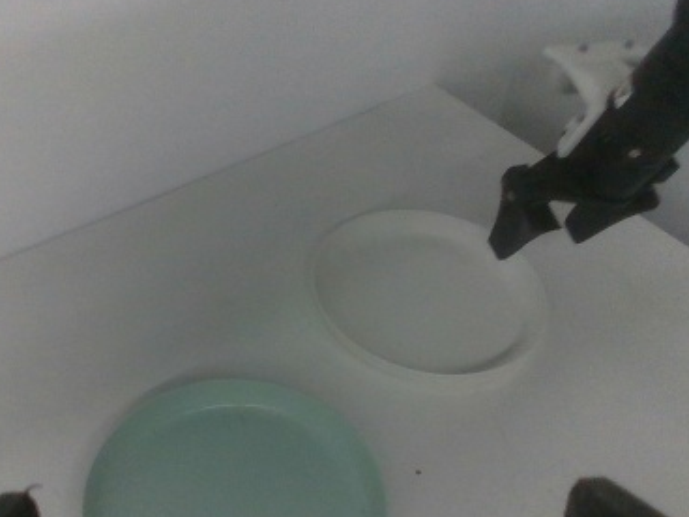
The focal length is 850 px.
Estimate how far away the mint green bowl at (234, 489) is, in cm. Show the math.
Physical size ≈ 18.9 cm
Edges: (83, 513), (384, 513)
Size in pixels = 384 - 83 = 301 px
Depth = focal length × physical size / size in pixels = 850 × 18.9 / 301 = 53.4 cm
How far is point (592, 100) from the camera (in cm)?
55.3
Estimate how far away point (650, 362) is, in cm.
65.3
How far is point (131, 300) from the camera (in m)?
0.665
